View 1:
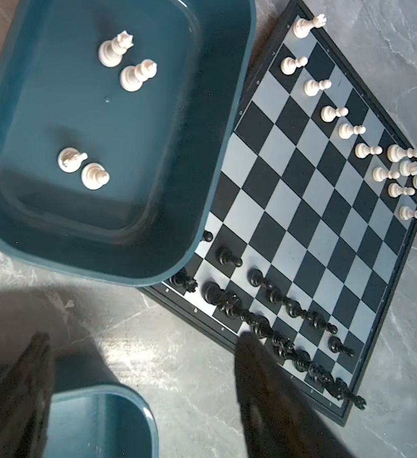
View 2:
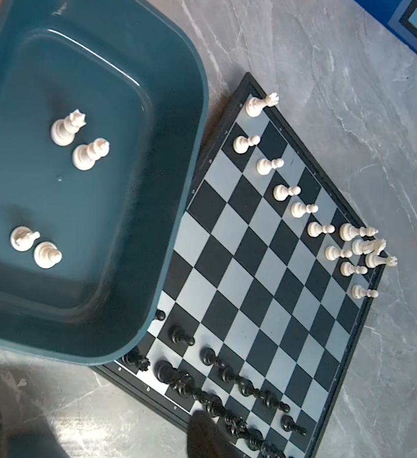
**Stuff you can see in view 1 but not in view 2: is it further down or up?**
down

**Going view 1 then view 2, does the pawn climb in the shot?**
no

